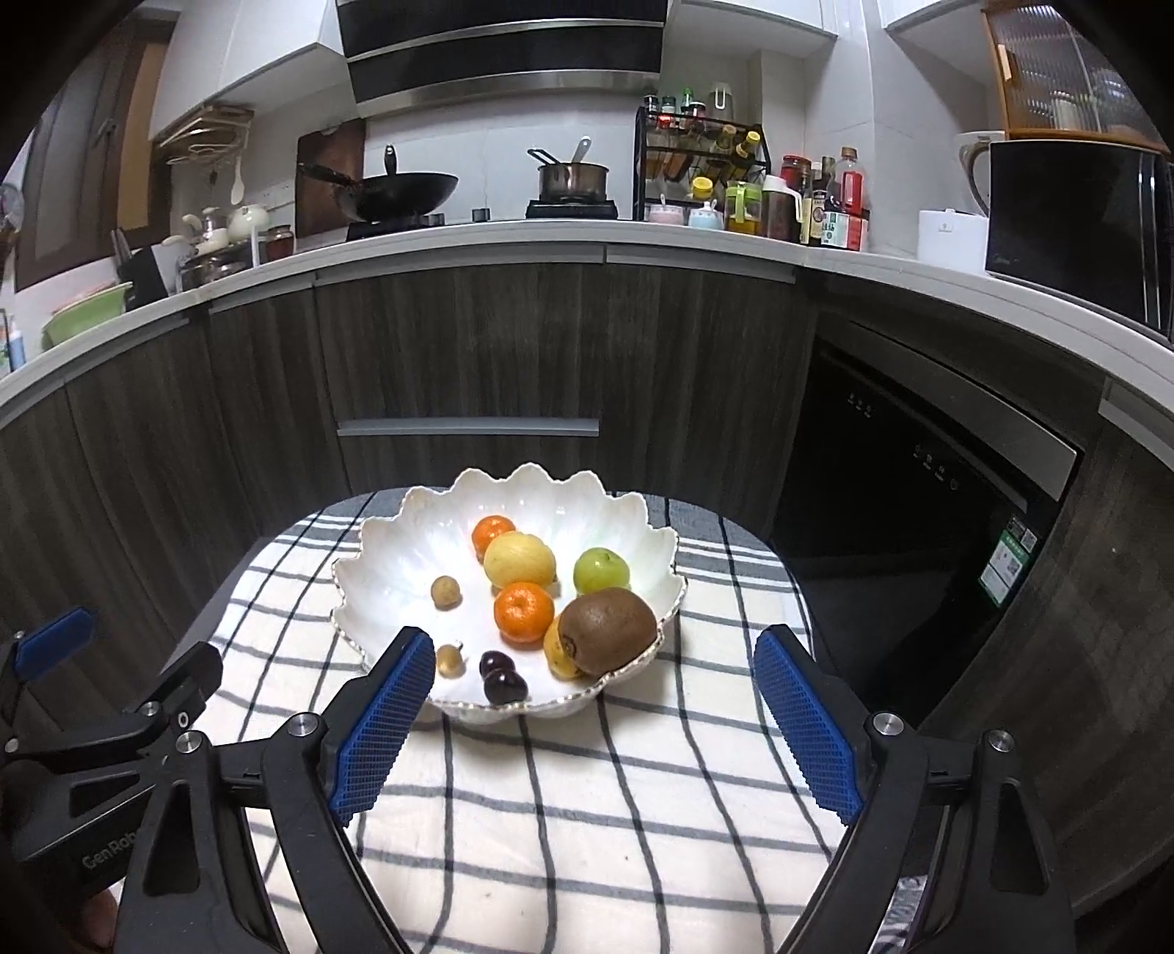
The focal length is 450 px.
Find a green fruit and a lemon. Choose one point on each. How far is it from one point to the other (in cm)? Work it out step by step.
Green fruit: at (602, 572), depth ≈ 36.7 cm
Lemon: at (519, 560), depth ≈ 37.0 cm
Difference across the image ≈ 6.9 cm
Depth difference = 37.0 − 36.7 = 0.3 cm
Distance = √(difference across the image² + depth difference²) = √(6.9² + 0.3²) = 6.9 cm
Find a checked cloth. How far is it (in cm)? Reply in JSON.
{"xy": [558, 821], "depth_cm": 23.3}
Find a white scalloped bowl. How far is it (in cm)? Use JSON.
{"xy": [410, 544], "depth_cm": 41.0}
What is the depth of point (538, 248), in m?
0.708
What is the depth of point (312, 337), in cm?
77.8
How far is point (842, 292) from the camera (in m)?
0.618
